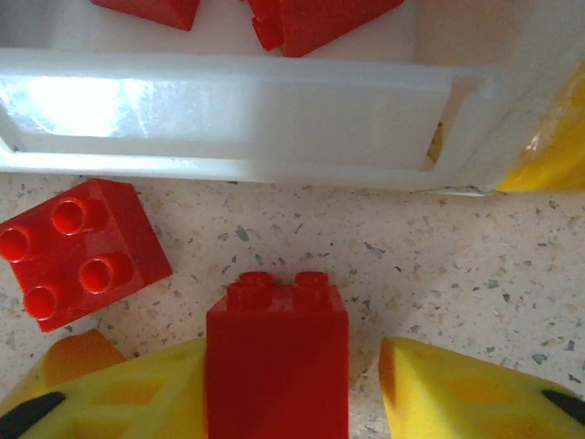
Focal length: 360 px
### Given 50 mm, is pixel (413,142) nearer the camera than that?
nope

### Okay, pixel (302,382) versus pixel (208,32): which one's closer to the camera?
pixel (302,382)

### Give the depth of the upright red brick at (276,361) relative to the camera.
76 mm

### Can you estimate how far pixel (302,382) is from the upright red brick at (276,361)?
7 mm

### If I'm looking through this camera, how far away is pixel (103,24)?
106 mm

